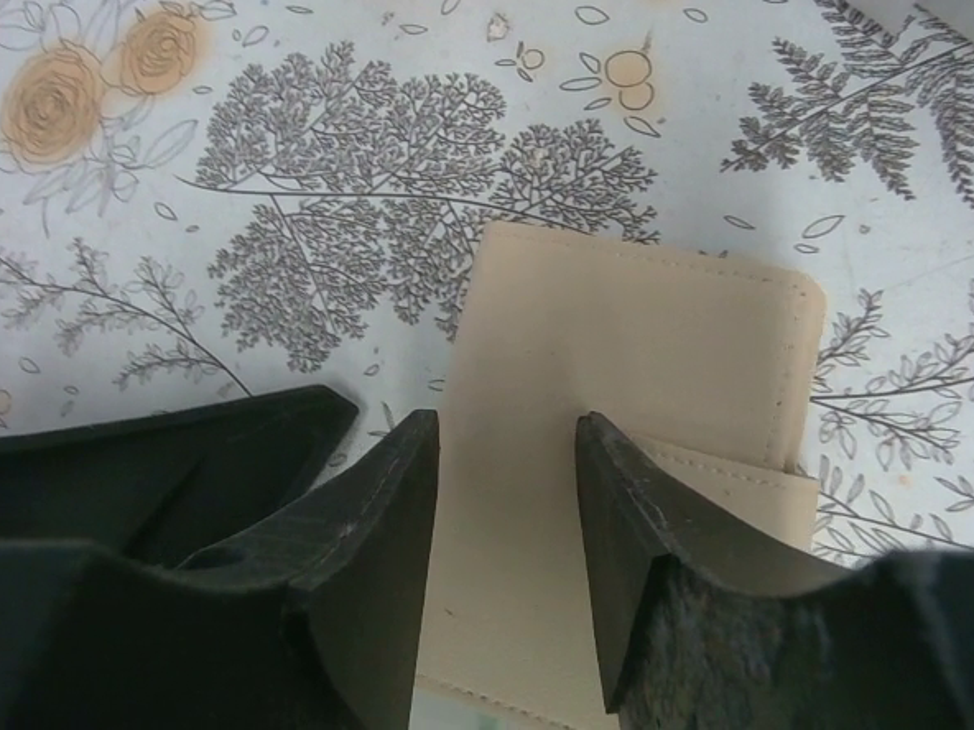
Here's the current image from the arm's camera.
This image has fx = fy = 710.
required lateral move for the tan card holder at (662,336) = right
